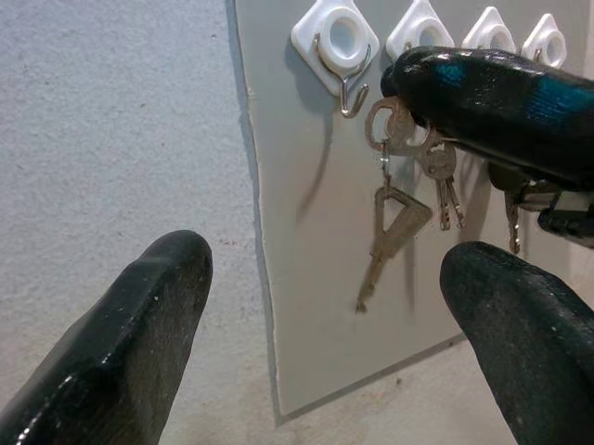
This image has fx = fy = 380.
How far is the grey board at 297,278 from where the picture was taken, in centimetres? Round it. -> Approx. 21cm.
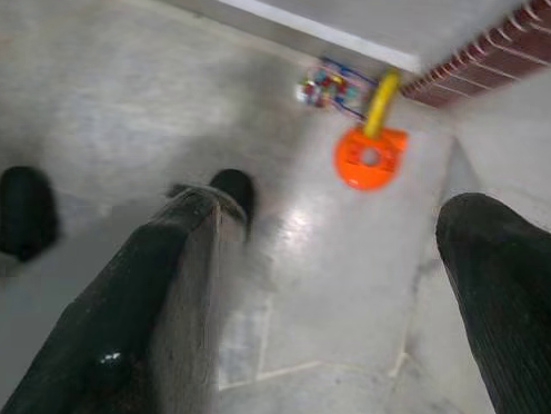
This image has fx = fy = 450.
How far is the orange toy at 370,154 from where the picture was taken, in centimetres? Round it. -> Approx. 61cm.
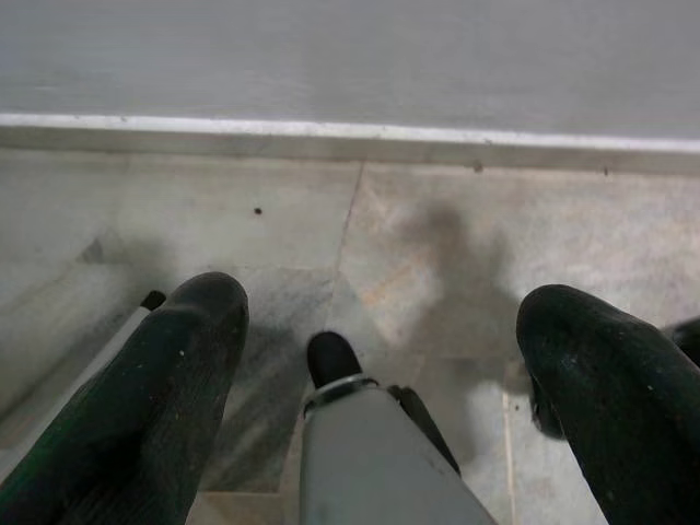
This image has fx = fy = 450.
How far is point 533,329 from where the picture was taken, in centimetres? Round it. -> Approx. 10cm.
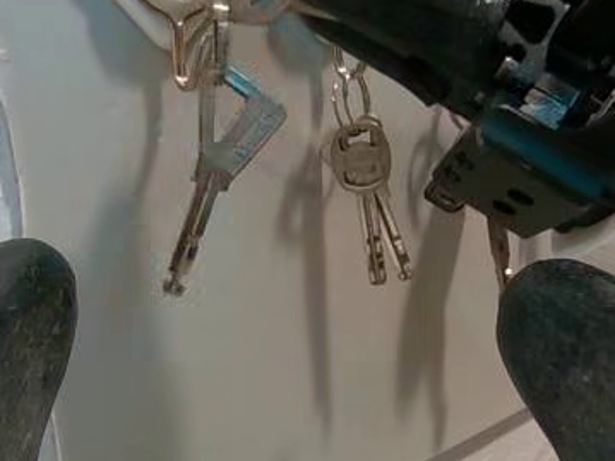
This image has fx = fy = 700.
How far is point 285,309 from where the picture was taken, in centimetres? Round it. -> Approx. 24cm.
